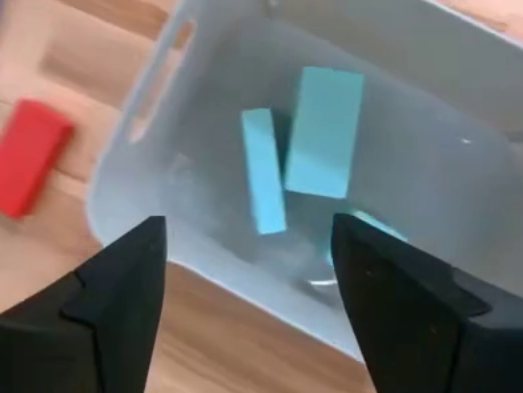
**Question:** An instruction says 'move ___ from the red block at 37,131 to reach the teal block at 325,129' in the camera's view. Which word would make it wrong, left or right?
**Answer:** left

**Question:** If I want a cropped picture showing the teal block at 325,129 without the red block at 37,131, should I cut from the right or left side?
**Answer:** left

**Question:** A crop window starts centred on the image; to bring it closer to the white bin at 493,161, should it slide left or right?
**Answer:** right

